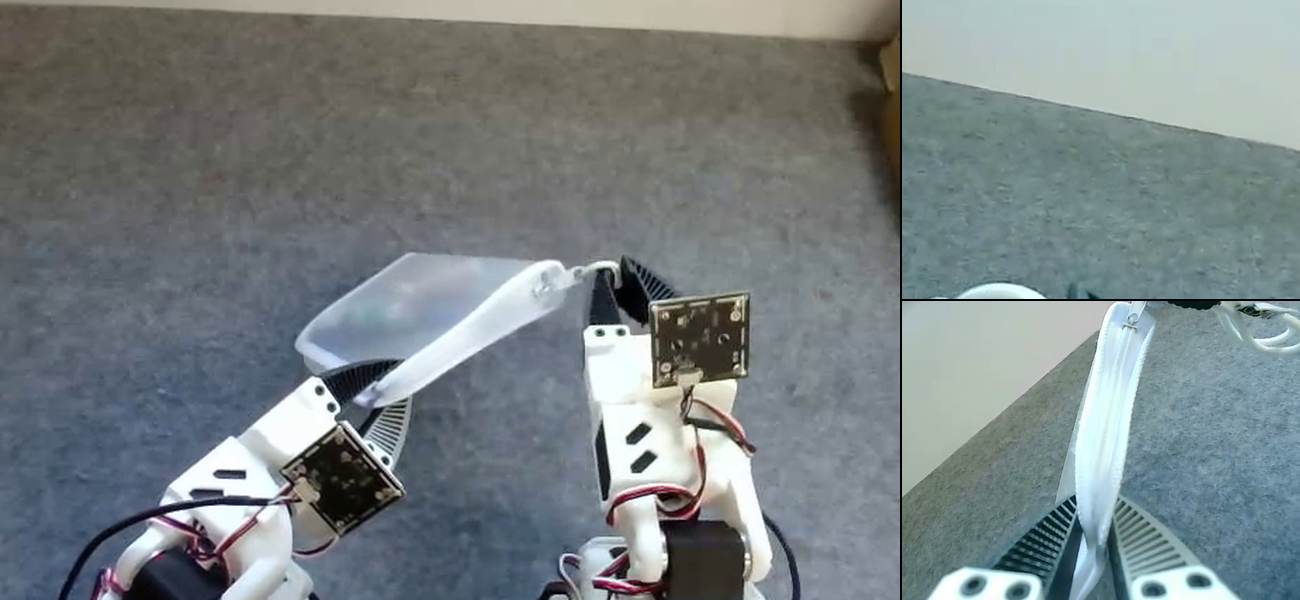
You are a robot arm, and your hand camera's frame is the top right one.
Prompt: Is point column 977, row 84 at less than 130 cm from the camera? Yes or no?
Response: yes

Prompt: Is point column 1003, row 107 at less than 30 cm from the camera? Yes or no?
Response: no

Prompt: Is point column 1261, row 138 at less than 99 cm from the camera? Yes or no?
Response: yes

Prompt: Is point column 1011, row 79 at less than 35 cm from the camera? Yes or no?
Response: no

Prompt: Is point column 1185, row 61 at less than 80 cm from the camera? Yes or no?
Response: yes

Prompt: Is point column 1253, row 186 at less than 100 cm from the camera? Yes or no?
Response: yes

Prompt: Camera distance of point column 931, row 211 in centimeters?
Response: 39.3 cm

